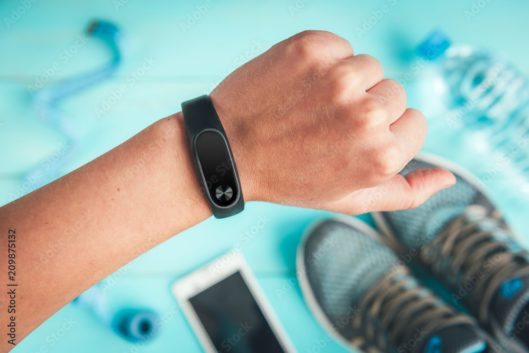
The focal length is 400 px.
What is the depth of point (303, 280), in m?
0.329
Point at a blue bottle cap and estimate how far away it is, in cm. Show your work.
Pixel: (434, 45)
Opposite edges: (421, 56), (446, 35)
Size in pixels = sqrt((446 - 421)**2 + (56 - 35)**2) = 33 px
Actual size ~ 2.8 cm
Depth = focal length * actual size / size in pixels = 400 * 2.8 / 33 = 33.9 cm
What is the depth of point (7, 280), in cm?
18.8
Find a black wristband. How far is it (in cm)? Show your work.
Pixel: (212, 157)
Opposite edges: (194, 99), (230, 215)
Size in pixels = sqrt((230 - 194)**2 + (215 - 99)**2) = 121 px
Actual size ~ 5.8 cm
Depth = focal length * actual size / size in pixels = 400 * 5.8 / 121 = 19.2 cm
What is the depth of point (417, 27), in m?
0.361
